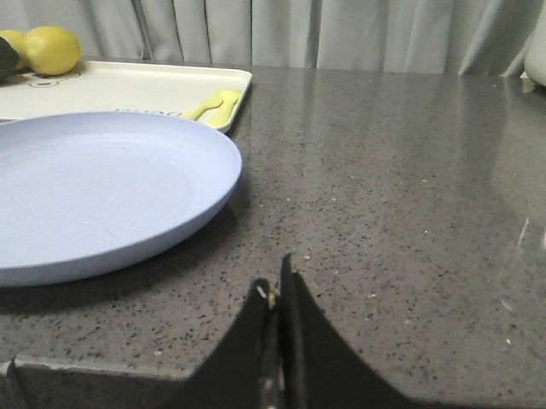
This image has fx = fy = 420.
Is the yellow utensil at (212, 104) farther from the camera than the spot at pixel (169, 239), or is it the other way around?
The yellow utensil at (212, 104) is further.

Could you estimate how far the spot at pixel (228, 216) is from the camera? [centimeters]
It's about 29.1 cm away.

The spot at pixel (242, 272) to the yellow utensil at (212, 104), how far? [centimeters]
approx 30.5 cm

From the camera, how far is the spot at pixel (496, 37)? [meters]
The camera is 0.682 m from the spot at pixel (496, 37).

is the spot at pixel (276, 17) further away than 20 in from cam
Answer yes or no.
yes

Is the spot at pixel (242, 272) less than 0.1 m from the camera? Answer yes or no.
no

